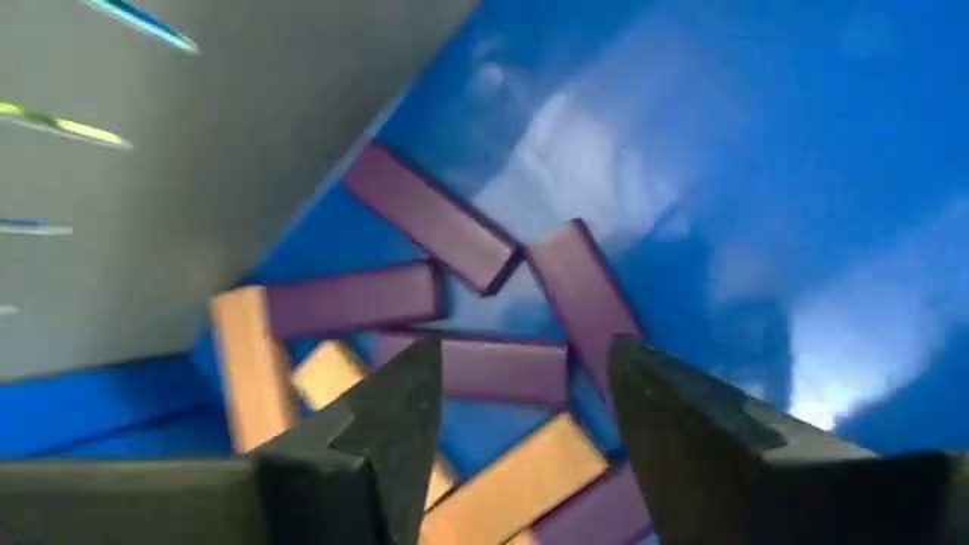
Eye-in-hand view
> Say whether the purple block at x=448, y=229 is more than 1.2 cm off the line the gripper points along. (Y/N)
Y.
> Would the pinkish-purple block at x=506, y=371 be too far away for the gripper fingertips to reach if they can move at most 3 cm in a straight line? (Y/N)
Y.
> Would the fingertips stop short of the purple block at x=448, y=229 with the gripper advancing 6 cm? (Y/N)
Y.
